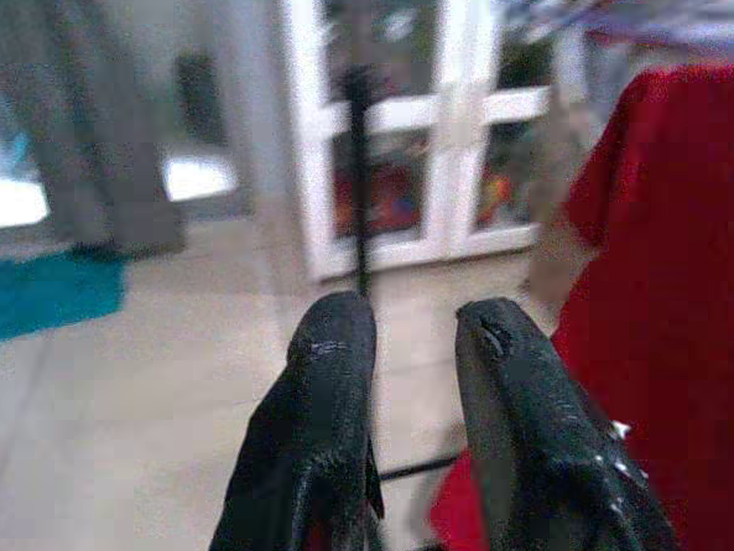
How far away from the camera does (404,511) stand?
0.87m

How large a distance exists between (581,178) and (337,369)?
0.39 meters

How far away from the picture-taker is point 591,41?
0.54m

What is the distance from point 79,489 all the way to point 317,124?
827mm

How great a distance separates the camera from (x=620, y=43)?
0.52m

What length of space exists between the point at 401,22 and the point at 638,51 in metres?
0.56

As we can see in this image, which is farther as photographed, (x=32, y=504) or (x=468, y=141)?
(x=468, y=141)

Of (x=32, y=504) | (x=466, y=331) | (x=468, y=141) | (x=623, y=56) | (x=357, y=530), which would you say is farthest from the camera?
(x=468, y=141)

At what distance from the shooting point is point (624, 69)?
536 millimetres

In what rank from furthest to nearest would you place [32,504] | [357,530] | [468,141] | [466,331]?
1. [468,141]
2. [32,504]
3. [466,331]
4. [357,530]

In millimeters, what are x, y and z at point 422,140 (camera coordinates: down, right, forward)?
(-297, 123, 1110)

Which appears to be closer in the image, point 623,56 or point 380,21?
point 623,56

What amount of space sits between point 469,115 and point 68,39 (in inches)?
33.18

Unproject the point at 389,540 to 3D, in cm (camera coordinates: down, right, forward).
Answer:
(44.6, 3.7, 83.3)

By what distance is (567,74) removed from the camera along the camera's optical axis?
1.707ft

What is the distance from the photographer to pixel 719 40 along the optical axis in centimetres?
47.1

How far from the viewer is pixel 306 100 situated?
1.02 metres

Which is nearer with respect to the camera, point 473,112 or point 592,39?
point 592,39

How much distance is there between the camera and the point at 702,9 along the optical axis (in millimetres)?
472

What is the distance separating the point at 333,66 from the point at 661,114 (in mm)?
773

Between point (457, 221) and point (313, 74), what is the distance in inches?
19.99

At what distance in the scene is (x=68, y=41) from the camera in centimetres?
103.6

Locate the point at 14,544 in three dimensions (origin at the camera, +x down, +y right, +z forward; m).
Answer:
(0.449, -0.590, 0.838)
